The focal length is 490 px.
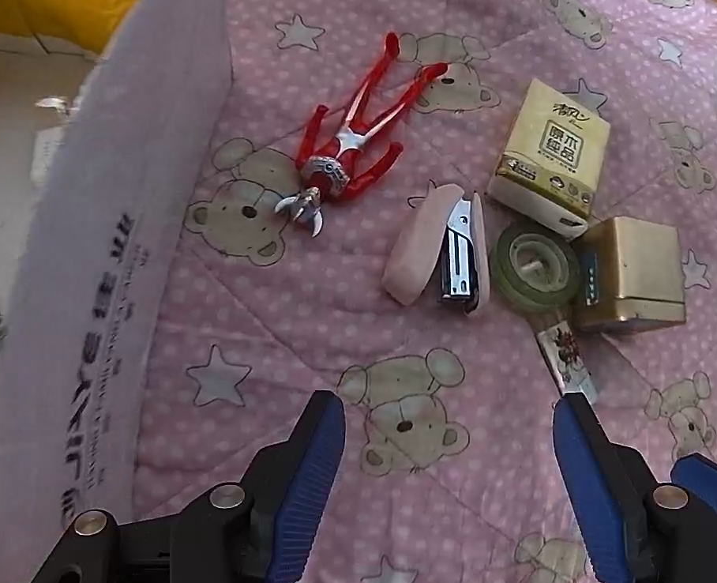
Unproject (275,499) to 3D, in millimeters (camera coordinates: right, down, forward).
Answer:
(-16, 38, 82)

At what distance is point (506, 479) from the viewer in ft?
0.72

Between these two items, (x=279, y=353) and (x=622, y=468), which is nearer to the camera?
(x=622, y=468)

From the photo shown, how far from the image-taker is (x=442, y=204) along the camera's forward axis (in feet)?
0.72

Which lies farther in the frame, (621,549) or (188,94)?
(188,94)

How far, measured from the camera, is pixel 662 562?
0.189 ft

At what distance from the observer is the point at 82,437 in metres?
0.14

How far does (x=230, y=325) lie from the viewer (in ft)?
0.71

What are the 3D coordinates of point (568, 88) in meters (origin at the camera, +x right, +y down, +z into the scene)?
(0.127, -0.127, 0.261)

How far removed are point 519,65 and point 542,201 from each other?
0.10m

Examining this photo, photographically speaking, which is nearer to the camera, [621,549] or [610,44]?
[621,549]

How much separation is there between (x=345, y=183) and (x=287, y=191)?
2.9cm

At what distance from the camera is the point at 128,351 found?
6.87 inches

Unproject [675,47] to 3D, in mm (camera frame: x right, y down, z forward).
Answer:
(240, -194, 283)

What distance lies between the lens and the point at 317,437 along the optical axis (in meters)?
0.10

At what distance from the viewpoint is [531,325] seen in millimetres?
230

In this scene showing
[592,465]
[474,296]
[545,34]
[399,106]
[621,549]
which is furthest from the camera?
[545,34]

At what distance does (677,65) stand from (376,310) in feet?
0.98

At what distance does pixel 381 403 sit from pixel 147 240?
0.406 feet

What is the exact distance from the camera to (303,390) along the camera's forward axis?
0.21m

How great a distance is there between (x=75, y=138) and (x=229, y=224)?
0.408ft

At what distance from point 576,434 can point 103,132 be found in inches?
5.50

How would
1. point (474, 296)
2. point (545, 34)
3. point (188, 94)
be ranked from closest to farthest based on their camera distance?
1. point (188, 94)
2. point (474, 296)
3. point (545, 34)
